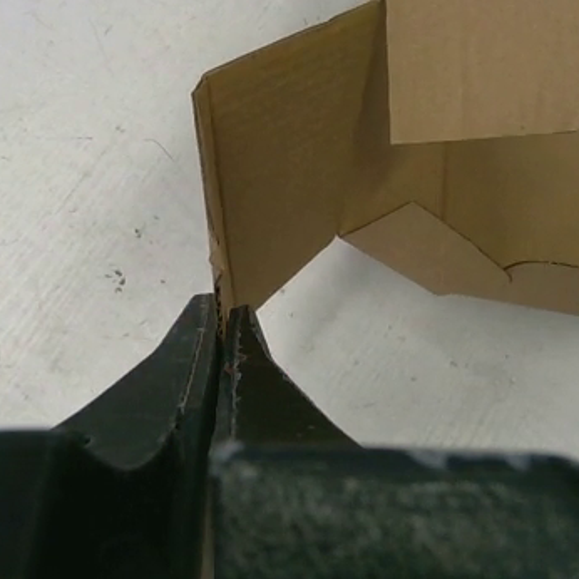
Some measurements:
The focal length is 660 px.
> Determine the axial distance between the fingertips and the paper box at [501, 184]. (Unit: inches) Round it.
roughly 5 in
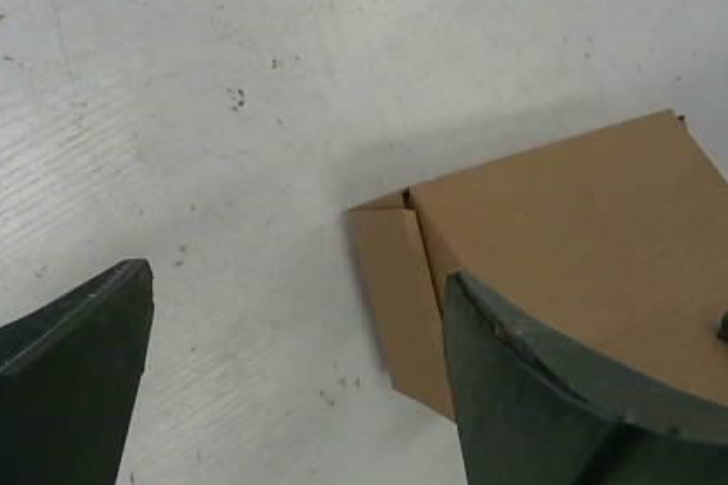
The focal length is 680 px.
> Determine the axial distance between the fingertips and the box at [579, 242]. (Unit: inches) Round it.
roughly 3 in
